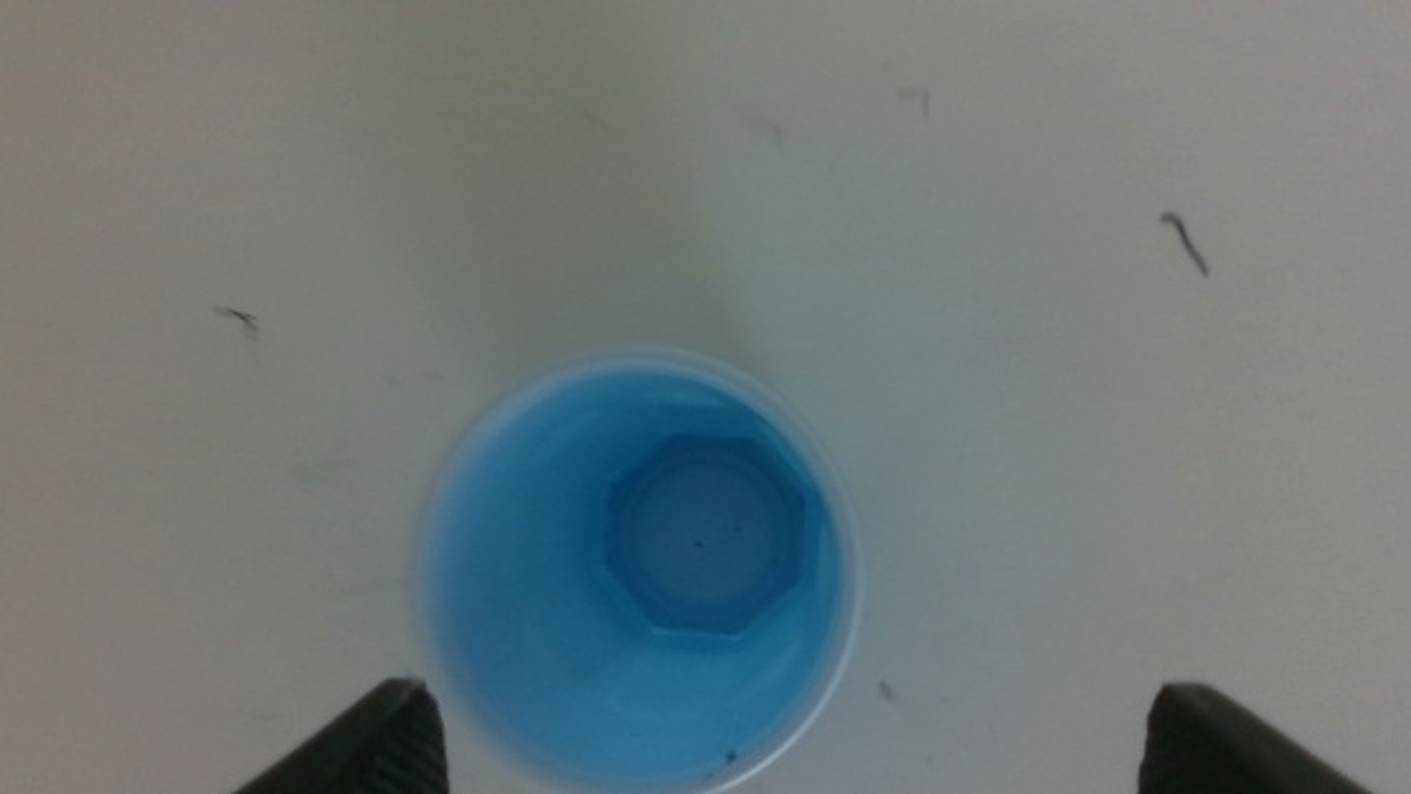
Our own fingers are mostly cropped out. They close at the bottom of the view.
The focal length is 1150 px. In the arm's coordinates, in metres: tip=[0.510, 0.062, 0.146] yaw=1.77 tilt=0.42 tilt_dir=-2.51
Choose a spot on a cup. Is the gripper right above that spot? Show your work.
Cup: at (638, 574)
Spot straight below the gripper: (876, 610)
Error right in the picture ≈ -0.055 m
Error up in the picture ≈ 0.008 m
Picture right, in the arm's axes = (cos(yaw), sin(yaw)) = (cos(1.77), sin(1.77)) = (-0.198, 0.980)
Picture up, in the arm's axes = (-sin(yaw), cos(yaw)) = (-0.980, -0.198)
Move = error right × picture right + error up × picture up = -0.055 × (-0.198, 0.980) + 0.008 × (-0.980, -0.198) = (0.003, -0.055) m
Goal = tip + move = (0.510, 0.062) + (0.003, -0.055) = (0.513, 0.007) m
Distance to move = √(0.003² + (-0.055)²) = 0.055 m
Lined up (within 0.02 m)? 0.055 ≥ 0.02, so no
